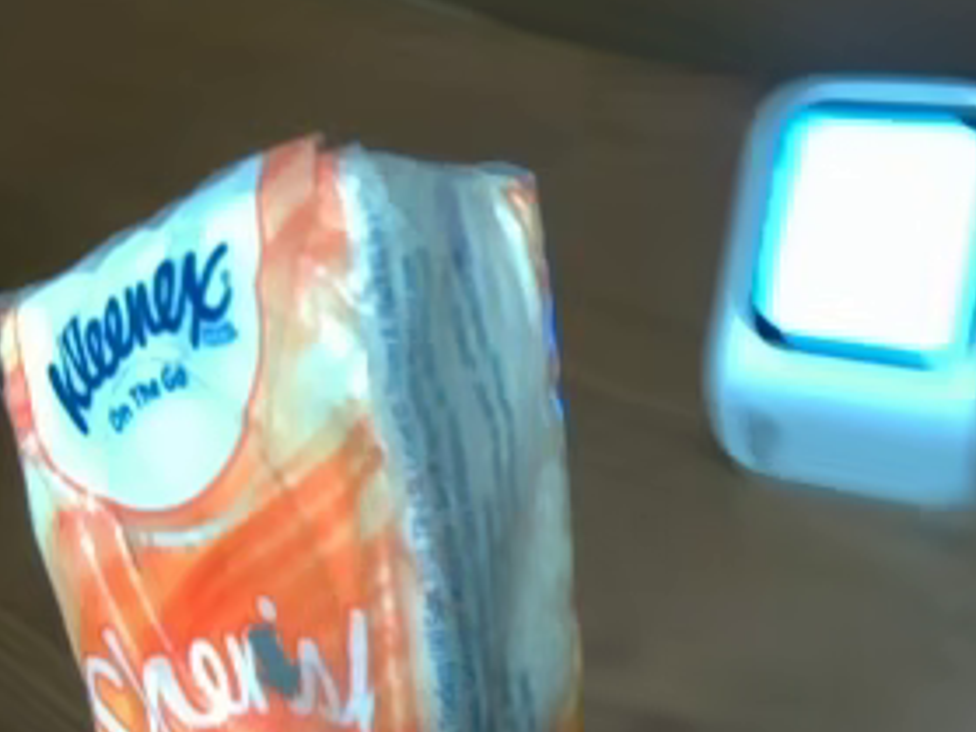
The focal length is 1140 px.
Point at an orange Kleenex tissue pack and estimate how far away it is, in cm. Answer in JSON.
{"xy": [274, 376], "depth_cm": 8.9}
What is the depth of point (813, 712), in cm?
38.8
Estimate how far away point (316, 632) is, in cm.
9.1
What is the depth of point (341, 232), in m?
0.084
